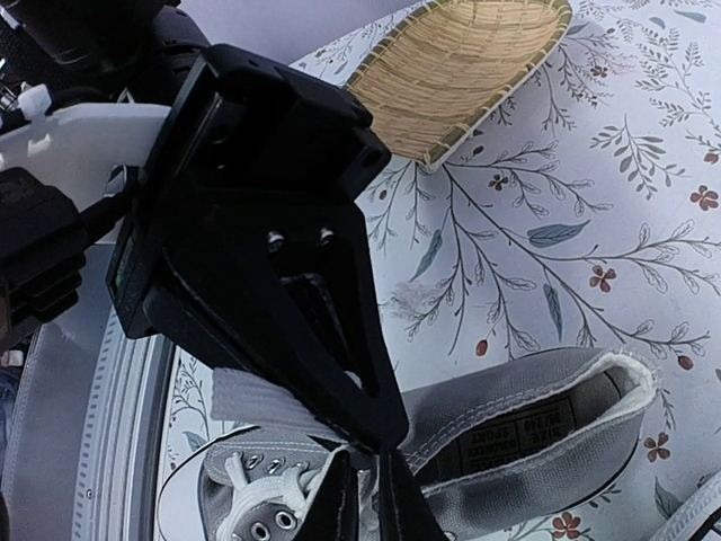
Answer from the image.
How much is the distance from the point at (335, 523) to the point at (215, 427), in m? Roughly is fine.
I'd say 0.21 meters.
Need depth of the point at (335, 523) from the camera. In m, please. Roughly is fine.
About 0.06 meters from the camera.
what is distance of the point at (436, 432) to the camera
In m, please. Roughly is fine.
The depth is 0.11 meters.
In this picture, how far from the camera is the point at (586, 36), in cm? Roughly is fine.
About 24 centimeters from the camera.
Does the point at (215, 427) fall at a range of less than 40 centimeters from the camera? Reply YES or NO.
YES
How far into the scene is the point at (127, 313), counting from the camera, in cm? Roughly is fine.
I'd estimate 11 centimeters.
